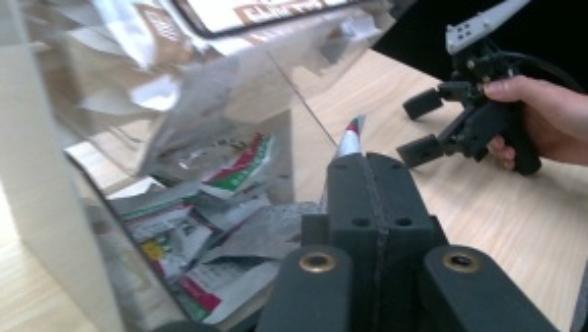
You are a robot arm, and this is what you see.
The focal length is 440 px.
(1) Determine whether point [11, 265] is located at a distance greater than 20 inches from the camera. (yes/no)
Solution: no
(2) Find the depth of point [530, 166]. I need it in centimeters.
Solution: 42.8
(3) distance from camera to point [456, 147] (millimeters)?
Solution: 379
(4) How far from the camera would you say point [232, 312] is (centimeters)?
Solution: 19.7
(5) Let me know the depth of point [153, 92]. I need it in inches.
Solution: 5.5
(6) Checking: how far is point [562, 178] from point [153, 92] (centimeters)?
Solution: 45.3
